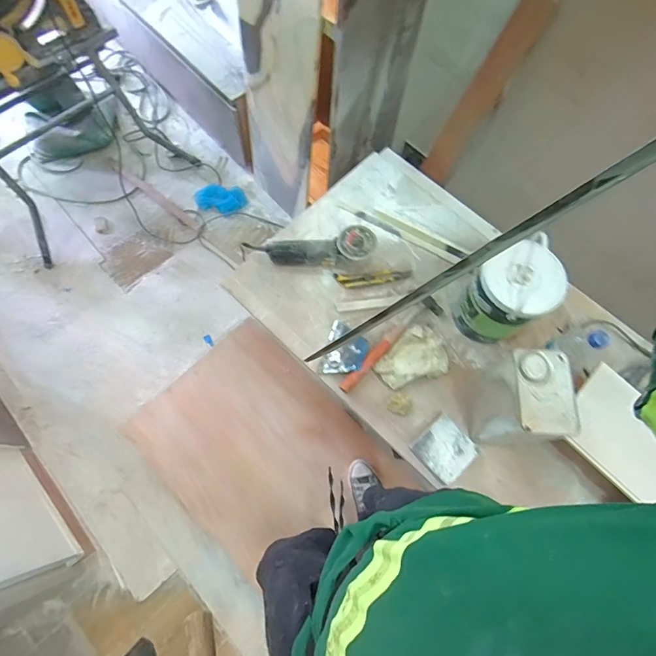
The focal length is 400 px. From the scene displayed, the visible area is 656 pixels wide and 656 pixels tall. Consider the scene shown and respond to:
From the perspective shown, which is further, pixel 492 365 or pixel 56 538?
pixel 56 538

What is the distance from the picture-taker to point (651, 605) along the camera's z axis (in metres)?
0.195

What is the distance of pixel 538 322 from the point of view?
3.384ft

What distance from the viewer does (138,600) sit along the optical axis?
126.2cm

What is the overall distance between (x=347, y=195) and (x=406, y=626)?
103.9cm

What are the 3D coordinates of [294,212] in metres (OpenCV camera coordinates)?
(-0.148, -0.508, 1.773)

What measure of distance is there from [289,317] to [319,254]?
17.7 cm

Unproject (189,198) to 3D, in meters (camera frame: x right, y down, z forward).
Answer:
(-0.612, -0.571, 1.780)

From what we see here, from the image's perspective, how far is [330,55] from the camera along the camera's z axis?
1.041m

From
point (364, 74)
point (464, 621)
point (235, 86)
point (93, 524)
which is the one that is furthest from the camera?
point (235, 86)

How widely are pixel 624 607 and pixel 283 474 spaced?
4.225 ft

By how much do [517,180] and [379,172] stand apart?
436 mm

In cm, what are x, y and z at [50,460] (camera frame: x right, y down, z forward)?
(-95.5, 45.8, 138.5)

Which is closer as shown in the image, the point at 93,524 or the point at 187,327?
the point at 93,524

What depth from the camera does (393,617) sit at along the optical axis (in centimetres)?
30.6

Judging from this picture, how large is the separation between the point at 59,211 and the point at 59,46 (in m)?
0.696

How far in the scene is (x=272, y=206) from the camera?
179.2cm

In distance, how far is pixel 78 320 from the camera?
62.39 inches

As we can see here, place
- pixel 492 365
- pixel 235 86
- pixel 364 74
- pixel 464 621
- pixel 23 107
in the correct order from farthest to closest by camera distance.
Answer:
pixel 23 107 > pixel 235 86 > pixel 364 74 > pixel 492 365 > pixel 464 621

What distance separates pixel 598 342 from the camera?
75.9 centimetres

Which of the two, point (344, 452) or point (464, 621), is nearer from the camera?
point (464, 621)

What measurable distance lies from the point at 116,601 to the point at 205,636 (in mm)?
1078

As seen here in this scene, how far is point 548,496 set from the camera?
92.2cm
